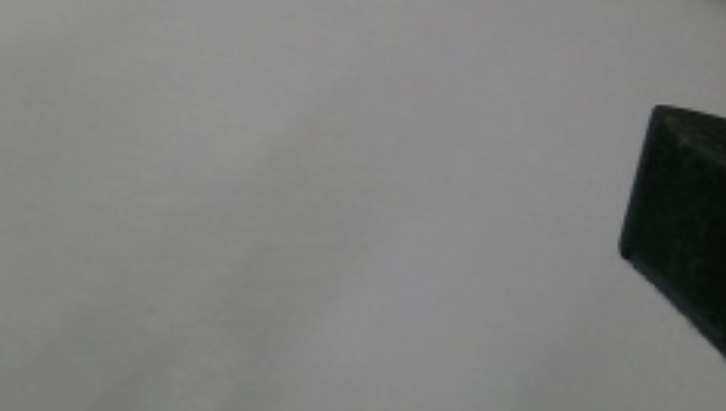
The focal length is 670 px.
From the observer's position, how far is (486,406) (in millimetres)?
186

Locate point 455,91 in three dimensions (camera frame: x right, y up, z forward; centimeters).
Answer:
(3.0, 3.8, 22.6)

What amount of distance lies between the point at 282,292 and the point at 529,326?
69 millimetres

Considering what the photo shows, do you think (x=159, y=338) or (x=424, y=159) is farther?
(x=424, y=159)

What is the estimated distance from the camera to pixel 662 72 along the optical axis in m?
0.252

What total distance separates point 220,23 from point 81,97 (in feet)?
0.176

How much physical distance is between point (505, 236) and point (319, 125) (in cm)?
6.4

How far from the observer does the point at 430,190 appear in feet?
0.688

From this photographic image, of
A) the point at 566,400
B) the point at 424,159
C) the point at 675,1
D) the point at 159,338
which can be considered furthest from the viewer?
the point at 675,1

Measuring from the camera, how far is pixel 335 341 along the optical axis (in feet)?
0.600

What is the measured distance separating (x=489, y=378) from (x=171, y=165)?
0.346 feet

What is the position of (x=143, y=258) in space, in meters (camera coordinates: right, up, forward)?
(-0.060, -0.015, 0.178)

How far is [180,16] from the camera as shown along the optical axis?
21.5 cm

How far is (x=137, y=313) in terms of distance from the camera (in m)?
0.172

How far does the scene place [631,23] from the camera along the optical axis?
259 mm

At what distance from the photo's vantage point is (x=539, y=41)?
0.244 m

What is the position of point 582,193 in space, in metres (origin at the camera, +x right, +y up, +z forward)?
(0.066, 0.005, 0.221)

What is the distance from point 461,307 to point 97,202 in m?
0.106

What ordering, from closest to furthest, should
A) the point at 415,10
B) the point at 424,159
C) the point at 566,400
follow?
the point at 566,400
the point at 424,159
the point at 415,10

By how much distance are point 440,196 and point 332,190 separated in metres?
0.033

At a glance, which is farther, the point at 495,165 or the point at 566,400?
the point at 495,165

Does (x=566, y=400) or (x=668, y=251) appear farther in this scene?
(x=566, y=400)

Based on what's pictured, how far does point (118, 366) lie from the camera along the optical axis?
165mm
